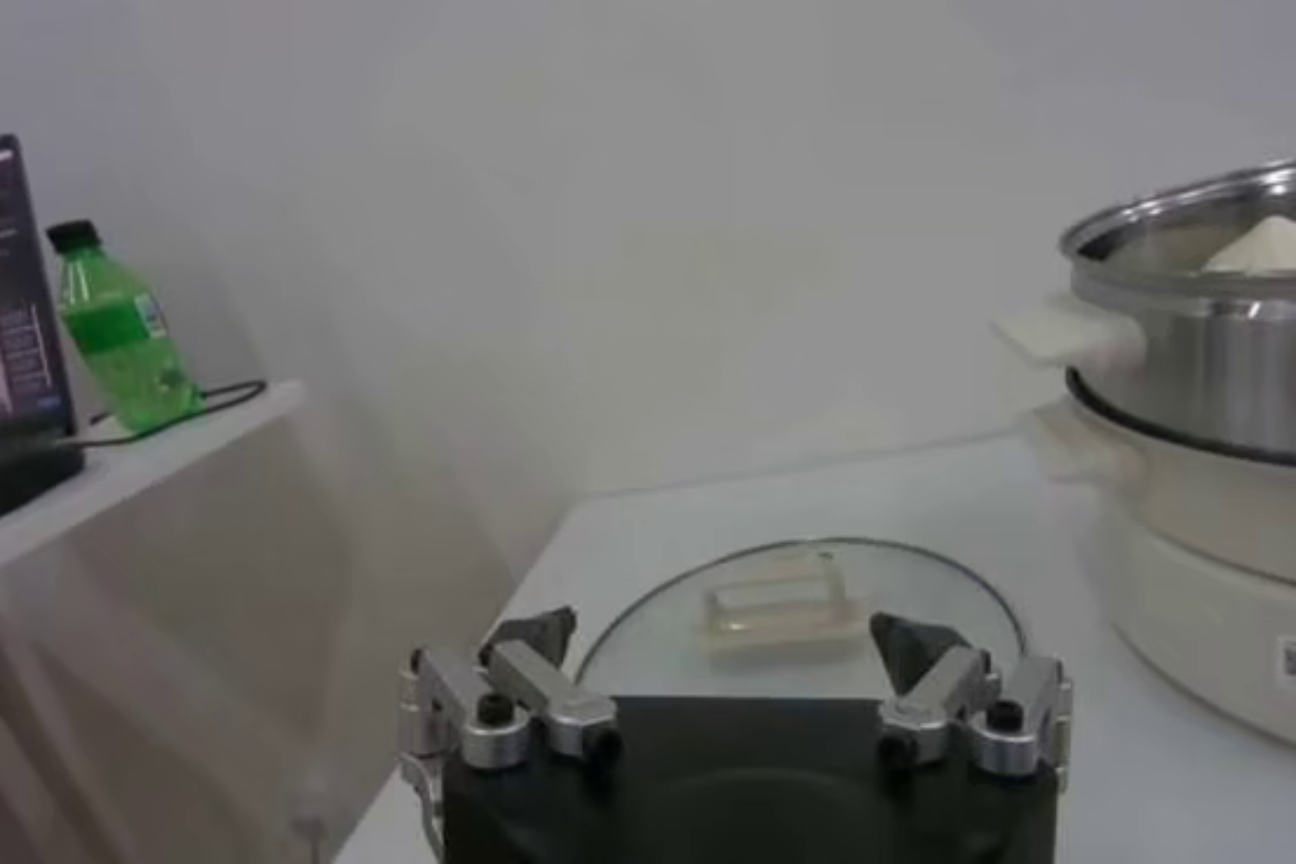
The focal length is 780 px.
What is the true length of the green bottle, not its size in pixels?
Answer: Roughly 16.5cm.
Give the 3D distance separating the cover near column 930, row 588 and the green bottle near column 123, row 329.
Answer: About 63.7cm, straight-line.
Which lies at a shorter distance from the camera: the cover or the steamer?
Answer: Pretty sure it's the steamer.
